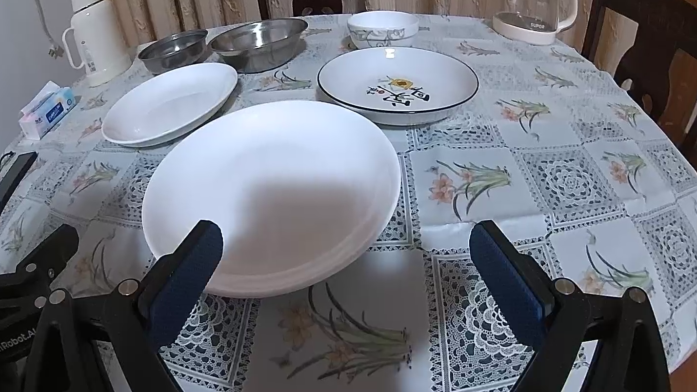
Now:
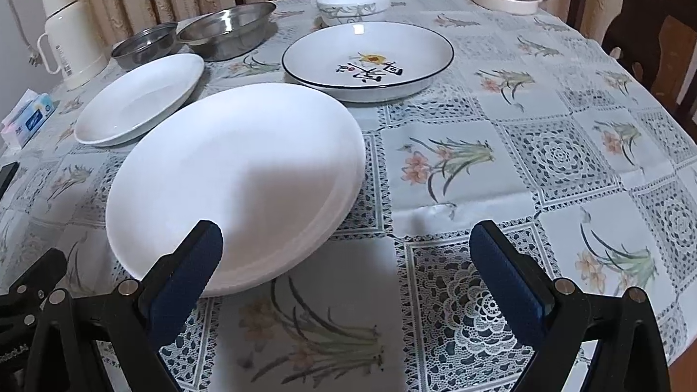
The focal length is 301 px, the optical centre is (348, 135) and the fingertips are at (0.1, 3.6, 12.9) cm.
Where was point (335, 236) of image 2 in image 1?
[370, 248]
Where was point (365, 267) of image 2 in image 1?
[396, 276]
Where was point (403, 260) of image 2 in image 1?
[430, 270]
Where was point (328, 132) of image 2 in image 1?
[364, 152]
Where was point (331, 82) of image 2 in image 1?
[364, 104]
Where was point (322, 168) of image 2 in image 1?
[357, 185]
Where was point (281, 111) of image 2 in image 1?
[317, 129]
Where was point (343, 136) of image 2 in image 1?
[378, 156]
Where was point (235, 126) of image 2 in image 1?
[271, 139]
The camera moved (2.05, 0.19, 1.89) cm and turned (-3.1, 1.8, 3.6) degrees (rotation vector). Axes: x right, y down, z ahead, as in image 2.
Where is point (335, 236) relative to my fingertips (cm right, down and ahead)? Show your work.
Match in image 1: (370, 248)
Lens distortion: small
Corrected for the turn = (370, 248) rotated by (3.1, -1.8, -3.6) degrees = (367, 228)
Disparity in x = 367 − 335 = 32 px
Pixels from centre = 367 − 348 = 19 px
Depth = (focal length × move right − pixels from centre × move ahead) / disparity = (301 × 2.05 − 19 × 1.89) / 32 = (617.05 − 35.91) / 32 = 581.14 / 32 = 18.2 cm
Right of the camera ≈ -0.8 cm
Down from the camera ≈ 6.4 cm
From the fingertips = (right, down, depth) − fingertips = (-0.8, 6.4, 18.2) − (0.1, 3.6, 12.9) = (-0.9, 2.8, 5.3) cm
Between the fingers? no
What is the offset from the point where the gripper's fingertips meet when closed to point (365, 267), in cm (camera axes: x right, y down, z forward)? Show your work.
Match in image 1: (396, 276)
Lens distortion: too large to triangulate
Depth by eye ≈ 16.0 cm
Right of the camera ≈ 1.0 cm
Down from the camera ≈ 7.5 cm
From the fingertips = (right, down, depth) − fingertips = (1.0, 7.5, 16.0) − (0.1, 3.6, 12.9) = (0.9, 3.9, 3.1) cm
Between the fingers? no
